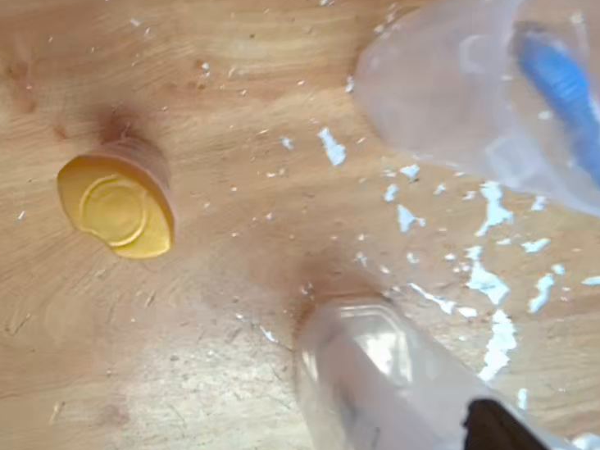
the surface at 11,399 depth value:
28.4 cm
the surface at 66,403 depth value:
29.1 cm
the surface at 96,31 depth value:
25.9 cm
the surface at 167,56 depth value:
27.0 cm
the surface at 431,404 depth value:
22.6 cm
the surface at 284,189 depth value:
29.8 cm
